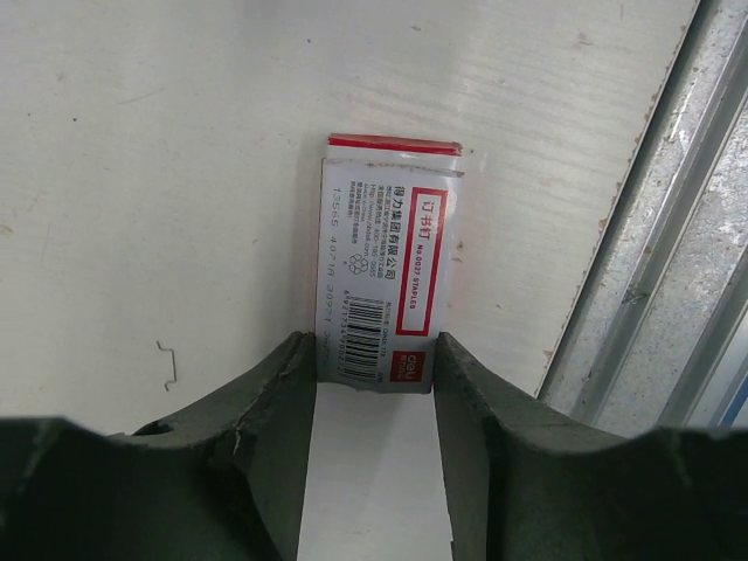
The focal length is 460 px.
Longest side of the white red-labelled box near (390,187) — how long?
Maybe 3.0 inches.
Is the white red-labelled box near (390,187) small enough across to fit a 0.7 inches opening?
no
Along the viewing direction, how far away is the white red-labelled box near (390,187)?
I'd estimate 5.0 inches.
